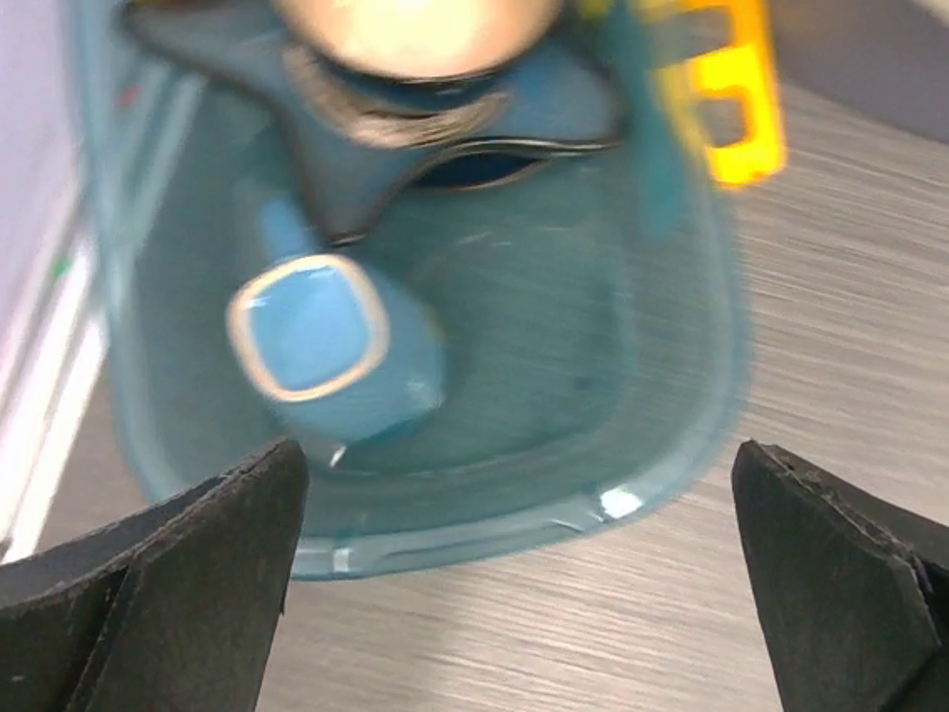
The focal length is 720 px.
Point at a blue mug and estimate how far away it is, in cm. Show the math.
Pixel: (336, 342)
Edges: (271, 404), (376, 273)
Span in pixels = sqrt((376 - 271)^2 + (404 - 273)^2) = 168 px
Real span: about 6.2 cm
Distance = focal length * real span / span in pixels = 720 * 6.2 / 168 = 26.6 cm
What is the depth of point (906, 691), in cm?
8.3
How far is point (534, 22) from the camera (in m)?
0.290
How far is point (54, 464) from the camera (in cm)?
35.5
